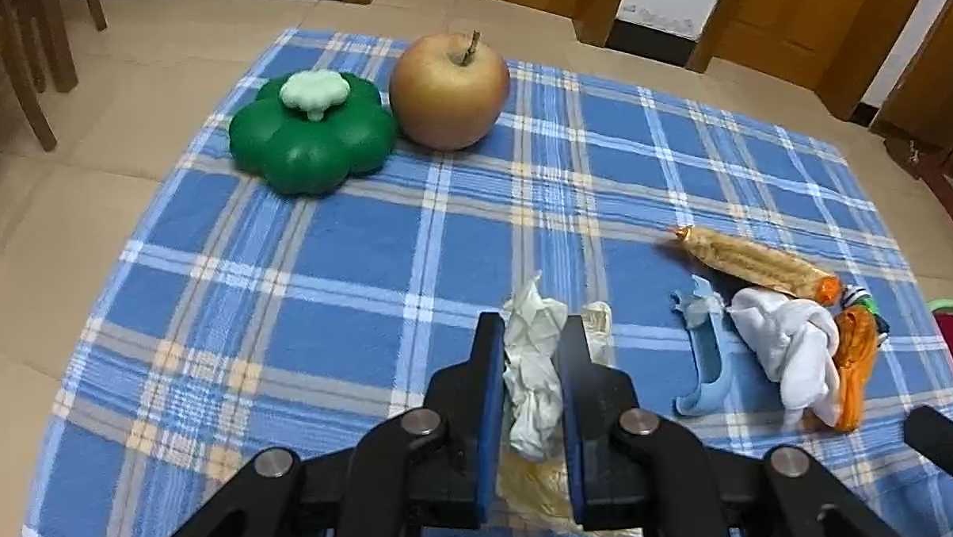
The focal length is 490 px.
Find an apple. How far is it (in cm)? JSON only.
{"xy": [447, 85], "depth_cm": 25.1}
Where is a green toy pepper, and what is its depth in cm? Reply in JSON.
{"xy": [298, 153], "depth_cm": 22.2}
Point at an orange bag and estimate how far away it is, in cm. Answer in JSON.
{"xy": [857, 328], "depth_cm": 20.7}
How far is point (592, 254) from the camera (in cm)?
25.7
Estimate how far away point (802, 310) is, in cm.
20.8
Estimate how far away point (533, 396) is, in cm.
10.9
